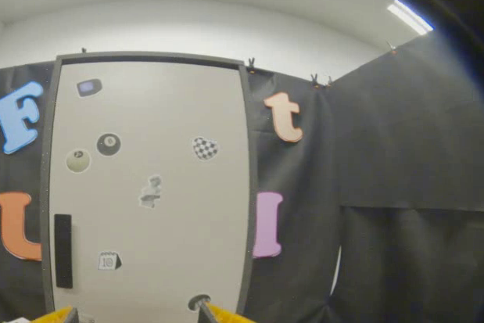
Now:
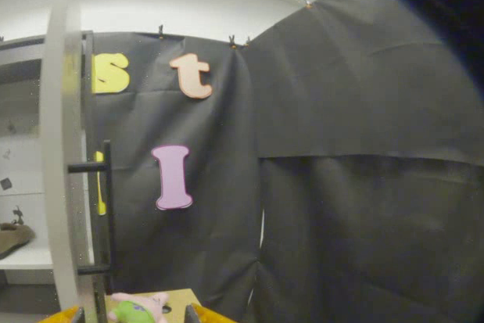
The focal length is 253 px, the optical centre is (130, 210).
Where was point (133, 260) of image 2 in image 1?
hidden
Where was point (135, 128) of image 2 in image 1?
hidden
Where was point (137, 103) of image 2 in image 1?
hidden
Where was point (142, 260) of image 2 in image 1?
hidden
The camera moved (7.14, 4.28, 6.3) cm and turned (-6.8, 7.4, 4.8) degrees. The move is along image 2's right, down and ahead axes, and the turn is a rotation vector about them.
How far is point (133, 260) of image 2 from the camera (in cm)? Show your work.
In image 1: hidden, so can't triangulate
Estimated depth: about 106.6 cm
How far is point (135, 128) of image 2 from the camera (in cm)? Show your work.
In image 1: hidden, so can't triangulate
Estimated depth: about 98.5 cm
